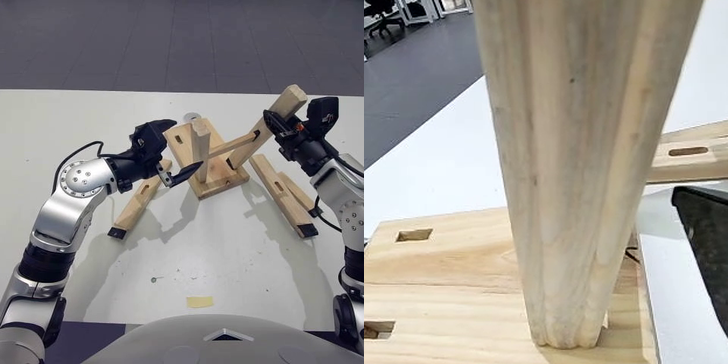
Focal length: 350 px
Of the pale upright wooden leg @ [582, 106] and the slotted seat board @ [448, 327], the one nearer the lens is the pale upright wooden leg.
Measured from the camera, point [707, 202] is eight centimetres away.
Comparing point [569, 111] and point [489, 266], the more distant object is point [489, 266].
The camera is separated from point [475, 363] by eighteen centimetres.
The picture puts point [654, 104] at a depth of eight centimetres.
